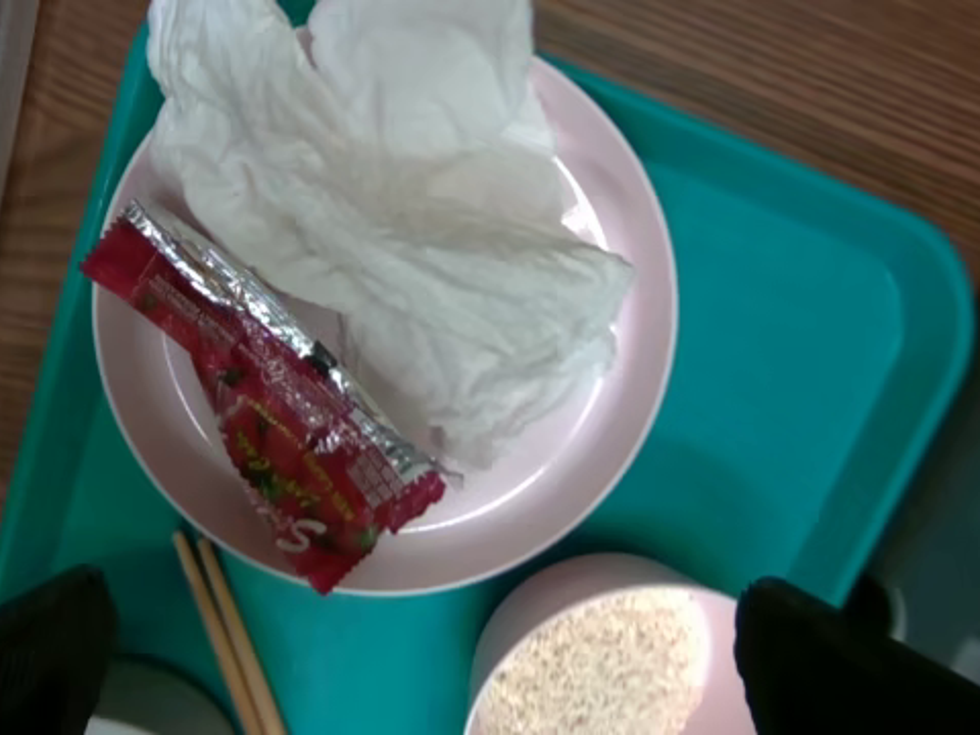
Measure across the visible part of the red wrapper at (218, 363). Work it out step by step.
Physical span ≈ 12.7 cm
Edge pixels: (101, 241), (380, 532)
Span in the image = √((380 − 101)² + (532 − 241)²) = 403 px
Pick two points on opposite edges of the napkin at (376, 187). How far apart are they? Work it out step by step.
Physical span ≈ 10.2 cm
Edge pixels: (276, 286), (532, 36)
Span in the image = √((532 − 276)² + (286 − 36)²) = 358 px
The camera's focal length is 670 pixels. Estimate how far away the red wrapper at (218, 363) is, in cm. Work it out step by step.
Depth = focal length × physical span / span in the image = 670 × 12.7 / 403 = 21.1 cm
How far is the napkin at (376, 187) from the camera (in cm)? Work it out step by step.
Depth = focal length × physical span / span in the image = 670 × 10.2 / 358 = 19.1 cm
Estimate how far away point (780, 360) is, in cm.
24.8
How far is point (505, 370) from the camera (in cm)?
22.8
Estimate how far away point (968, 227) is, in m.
0.247
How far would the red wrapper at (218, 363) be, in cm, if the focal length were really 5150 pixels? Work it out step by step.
Depth = focal length × physical span / span in the image = 5150 × 12.7 / 403 = 162.3 cm
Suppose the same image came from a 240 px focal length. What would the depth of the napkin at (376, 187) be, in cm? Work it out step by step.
Depth = focal length × physical span / span in the image = 240 × 10.2 / 358 = 6.8 cm
